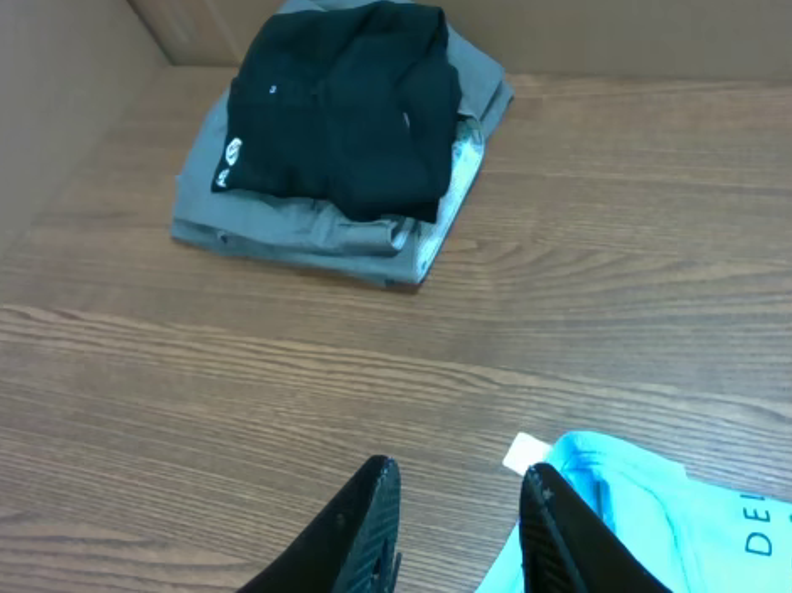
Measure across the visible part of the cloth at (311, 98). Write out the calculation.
True size ~ 20.3 cm
Edges: (231, 84), (453, 125)
Size in the image = sqrt((453 - 231)**2 + (125 - 84)**2) = 226 px
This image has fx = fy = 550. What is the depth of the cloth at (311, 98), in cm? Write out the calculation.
Distance from the camera = focal length * true size / size in the image = 550 * 20.3 / 226 = 49.4 cm
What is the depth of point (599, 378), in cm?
40.2
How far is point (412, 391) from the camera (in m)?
0.412
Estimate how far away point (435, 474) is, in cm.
37.4
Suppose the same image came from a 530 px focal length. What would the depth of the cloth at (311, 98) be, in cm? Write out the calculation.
Distance from the camera = focal length * true size / size in the image = 530 * 20.3 / 226 = 47.6 cm
